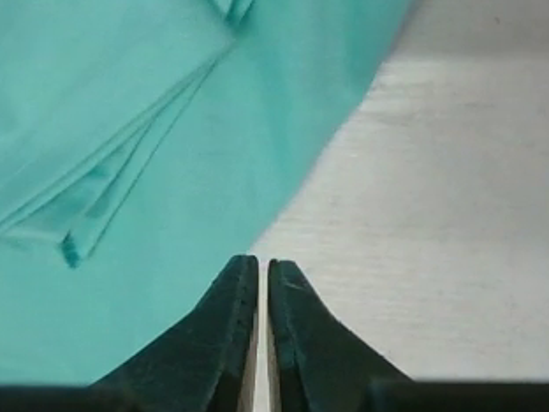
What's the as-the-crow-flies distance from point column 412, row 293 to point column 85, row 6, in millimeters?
136 mm
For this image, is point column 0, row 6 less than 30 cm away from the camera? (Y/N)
Y
